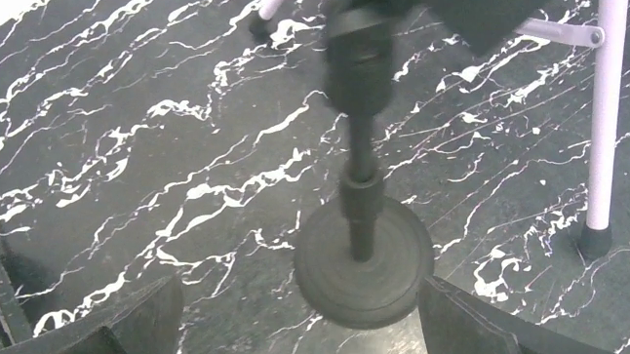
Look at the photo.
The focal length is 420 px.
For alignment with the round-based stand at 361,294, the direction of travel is right.
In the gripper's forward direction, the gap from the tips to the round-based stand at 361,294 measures 92 mm.
